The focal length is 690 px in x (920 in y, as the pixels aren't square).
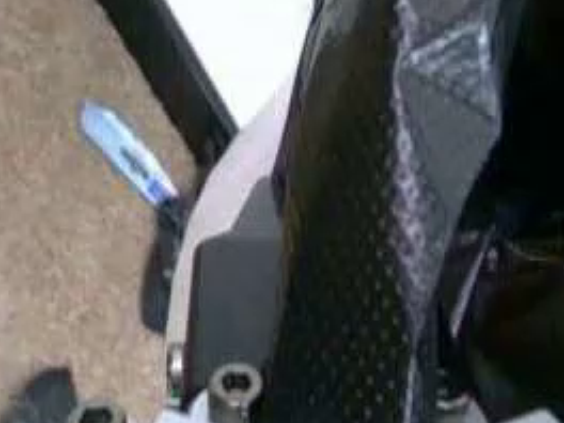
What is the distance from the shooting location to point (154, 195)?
1.804ft

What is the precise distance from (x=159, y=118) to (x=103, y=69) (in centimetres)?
6.0

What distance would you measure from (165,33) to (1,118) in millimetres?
131

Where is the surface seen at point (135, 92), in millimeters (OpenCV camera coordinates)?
(-115, -69, 538)

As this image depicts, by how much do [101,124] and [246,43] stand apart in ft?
0.39

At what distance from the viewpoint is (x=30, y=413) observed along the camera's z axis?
0.45 meters

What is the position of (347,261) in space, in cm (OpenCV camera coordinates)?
(0.8, 0.5, 8.8)

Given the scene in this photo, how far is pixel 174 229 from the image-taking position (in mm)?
566

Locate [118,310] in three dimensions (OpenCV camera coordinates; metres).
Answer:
(-0.123, 0.056, 0.513)

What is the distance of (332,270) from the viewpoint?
8.9 cm

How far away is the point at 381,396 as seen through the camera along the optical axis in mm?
88

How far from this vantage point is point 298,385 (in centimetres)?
9.1

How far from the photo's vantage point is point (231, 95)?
0.54 m

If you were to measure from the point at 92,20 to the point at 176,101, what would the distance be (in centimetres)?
8.2

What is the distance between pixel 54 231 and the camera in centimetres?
47.3

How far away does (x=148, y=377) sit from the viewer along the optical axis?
1.744 feet

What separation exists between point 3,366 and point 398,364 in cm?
40.3
